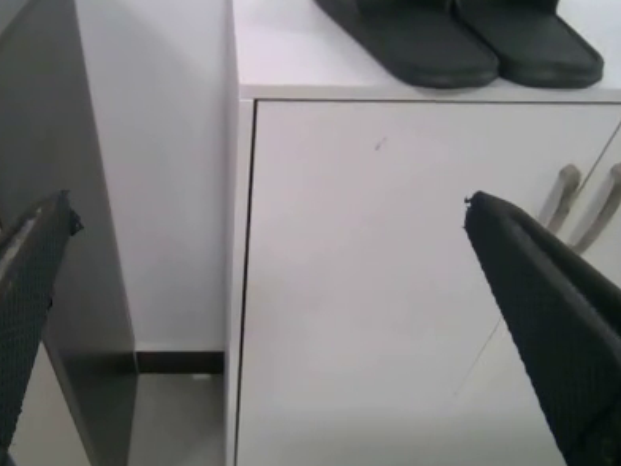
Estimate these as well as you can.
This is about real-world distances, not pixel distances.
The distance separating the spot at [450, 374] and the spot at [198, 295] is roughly 332 mm.
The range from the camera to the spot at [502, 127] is 296 mm.
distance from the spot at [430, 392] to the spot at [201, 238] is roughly 290 mm
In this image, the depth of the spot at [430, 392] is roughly 456 mm.
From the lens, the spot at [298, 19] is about 323 mm away.
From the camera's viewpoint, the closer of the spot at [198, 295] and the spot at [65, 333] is the spot at [65, 333].
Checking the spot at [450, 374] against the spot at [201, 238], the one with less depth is the spot at [450, 374].
